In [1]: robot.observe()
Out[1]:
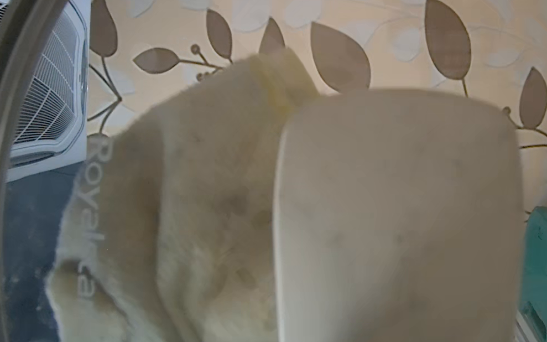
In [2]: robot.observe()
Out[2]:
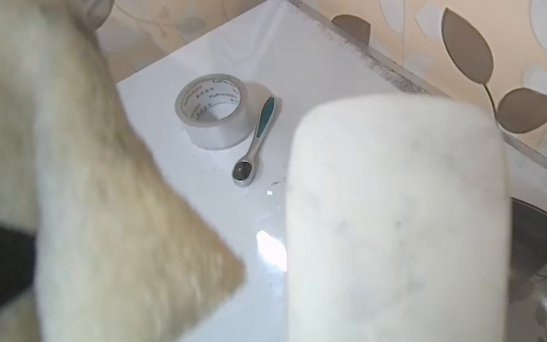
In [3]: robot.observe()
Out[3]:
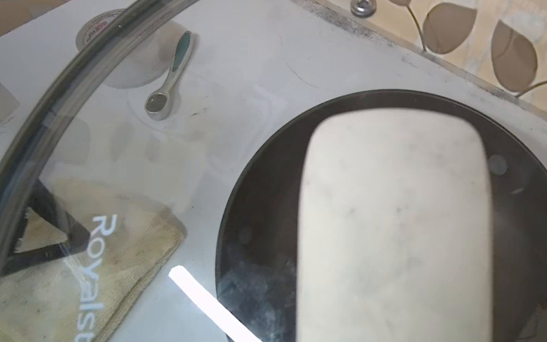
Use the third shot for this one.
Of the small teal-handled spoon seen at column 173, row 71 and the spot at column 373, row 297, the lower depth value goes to the spot at column 373, row 297.
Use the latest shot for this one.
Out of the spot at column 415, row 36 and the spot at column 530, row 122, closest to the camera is the spot at column 530, row 122.
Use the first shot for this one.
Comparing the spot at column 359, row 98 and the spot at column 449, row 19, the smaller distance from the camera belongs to the spot at column 359, row 98.
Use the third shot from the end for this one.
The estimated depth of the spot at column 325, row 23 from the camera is 686 mm.
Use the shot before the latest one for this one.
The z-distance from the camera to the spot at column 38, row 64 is 104 mm.
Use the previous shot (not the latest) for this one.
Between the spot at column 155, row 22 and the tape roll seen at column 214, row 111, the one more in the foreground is the tape roll seen at column 214, row 111.
